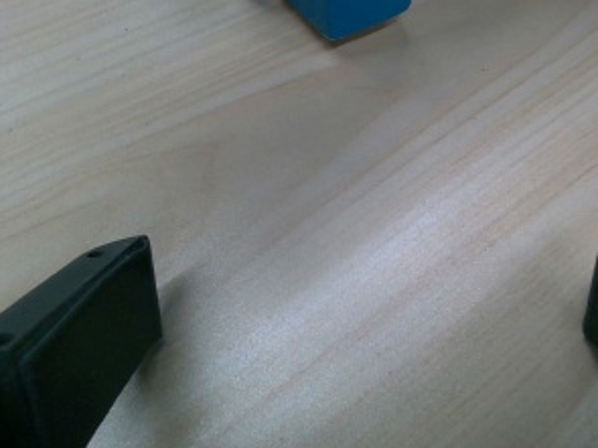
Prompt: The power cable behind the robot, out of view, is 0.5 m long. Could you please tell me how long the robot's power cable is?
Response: The power cable is 0.5 m long.

Prompt: What distance is the surface at (146, 351) from the camera at? Reply in plain English.
Response: Its depth is about 9.2 cm.

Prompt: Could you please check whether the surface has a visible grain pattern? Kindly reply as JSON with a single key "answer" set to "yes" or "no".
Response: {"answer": "yes"}

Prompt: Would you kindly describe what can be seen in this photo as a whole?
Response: The view looks down on a pale surface with a wood grain pattern and a soft sheen of reflected light. Dark gripper fingers show at the left and right edges, and part of a blue object is visible at the top.

Prompt: How far away does the point at pixel (349, 7) sit from the point where this was shot? Reply in plain English.
Response: Looks like 12.3 cm.

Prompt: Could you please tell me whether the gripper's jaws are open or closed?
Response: Open

